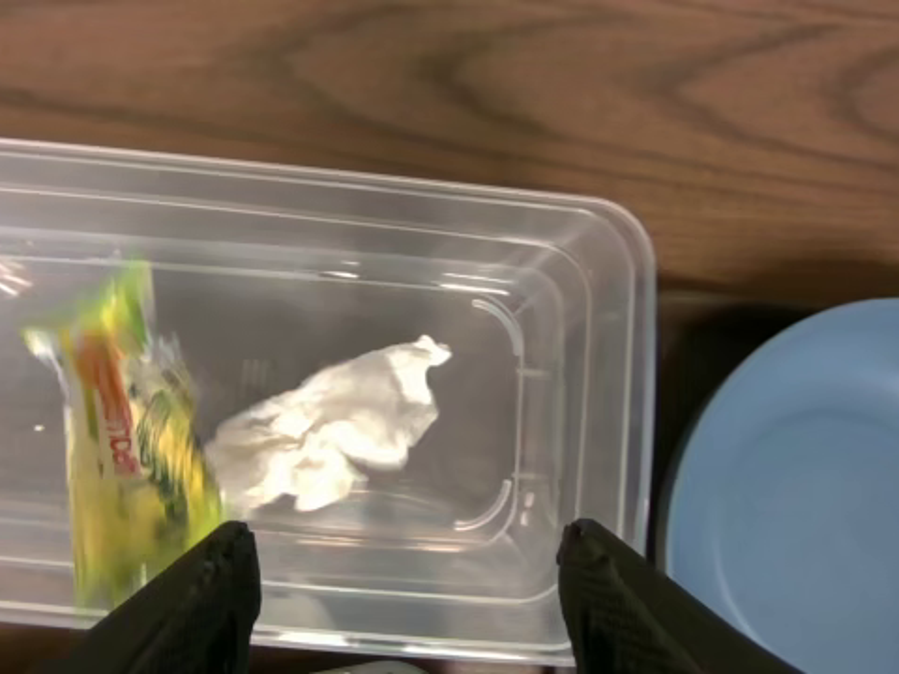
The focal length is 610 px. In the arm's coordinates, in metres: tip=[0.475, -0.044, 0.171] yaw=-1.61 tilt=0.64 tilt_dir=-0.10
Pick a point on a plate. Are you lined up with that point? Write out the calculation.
Plate: pixel (830, 517)
Where the gripper would land if lowered vertically: (381, 485)
Gap right in the image ≈ 0.203 m
Gap up in the image ≈ -0.013 m
Image right, in the arm's axes = (cos(yaw), sin(yaw)) = (cos(-1.61), sin(-1.61)) = (-0.039, -0.999)
Image up, in the arm's axes = (-sin(yaw), cos(yaw)) = (0.999, -0.039)
Move = gap right * image right + gap up * image up = 0.203 * (-0.039, -0.999) + (-0.013) * (0.999, -0.039) = (-0.021, -0.202) m
Target = tip + move = (0.475, -0.044) + (-0.021, -0.202) = (0.454, -0.246) m
Distance to move = sqrt((-0.021)^2 + (-0.202)^2) = 0.203 m
Lined up (within 0.02 m)? 0.203 >= 0.02, so no
